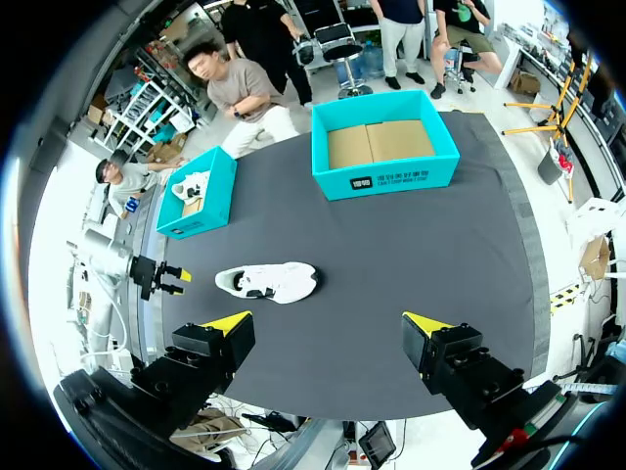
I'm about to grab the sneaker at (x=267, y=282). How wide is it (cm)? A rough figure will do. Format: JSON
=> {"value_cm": 9}
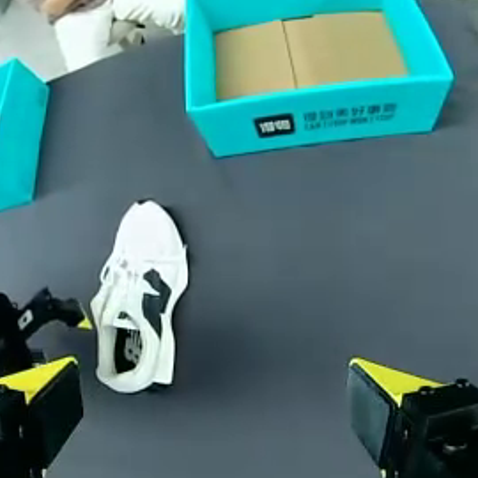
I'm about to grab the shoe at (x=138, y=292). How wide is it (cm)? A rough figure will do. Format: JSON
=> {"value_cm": 12}
